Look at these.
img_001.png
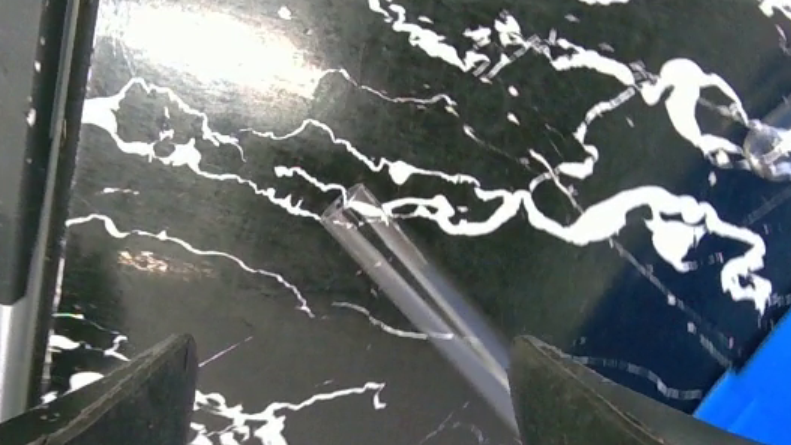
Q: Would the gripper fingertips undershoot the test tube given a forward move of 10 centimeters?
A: No.
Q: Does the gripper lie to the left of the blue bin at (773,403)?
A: Yes.
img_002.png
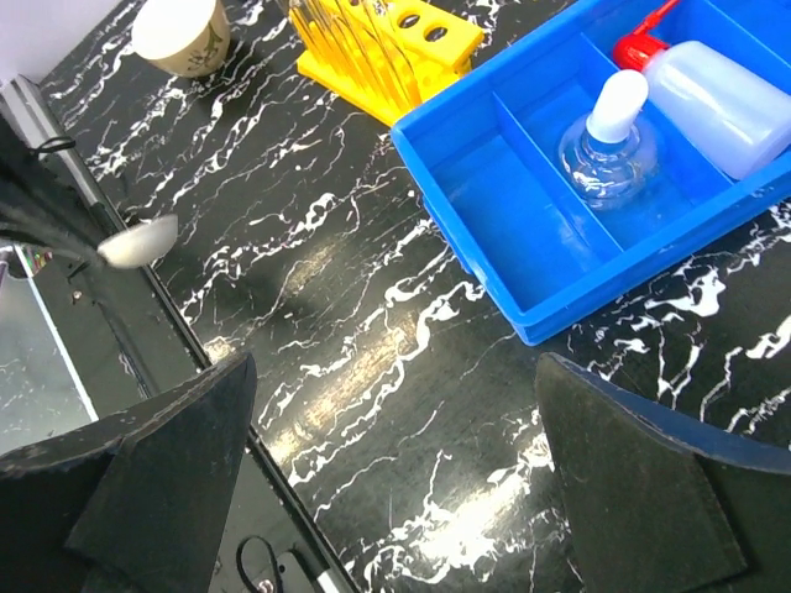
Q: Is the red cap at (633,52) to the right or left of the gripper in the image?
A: right
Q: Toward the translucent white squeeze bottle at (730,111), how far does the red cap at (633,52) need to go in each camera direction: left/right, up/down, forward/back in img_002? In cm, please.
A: right: 4.4, down: 6.7, back: 4.9
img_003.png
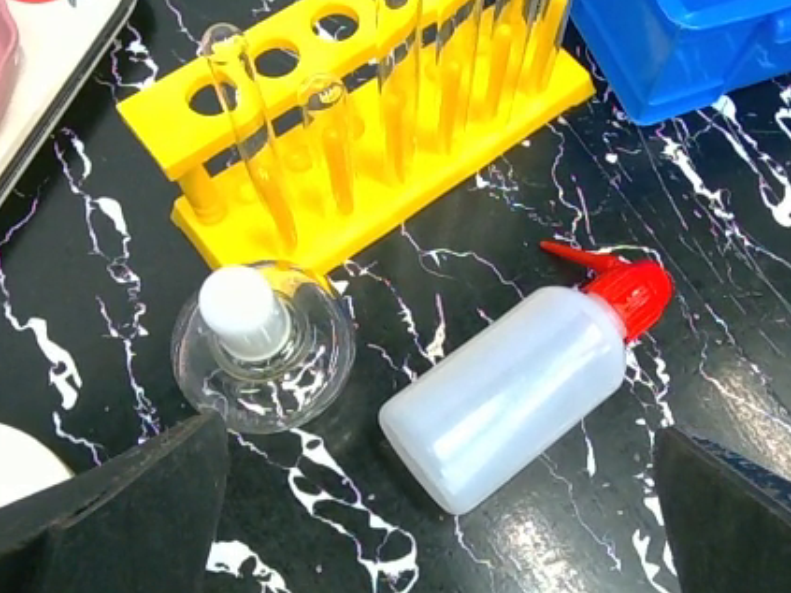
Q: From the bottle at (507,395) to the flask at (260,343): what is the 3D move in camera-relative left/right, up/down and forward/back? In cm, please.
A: left: 9.6, up: 2.2, back: 2.5
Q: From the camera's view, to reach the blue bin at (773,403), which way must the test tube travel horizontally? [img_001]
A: right
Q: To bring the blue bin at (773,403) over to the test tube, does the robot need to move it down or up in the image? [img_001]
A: up
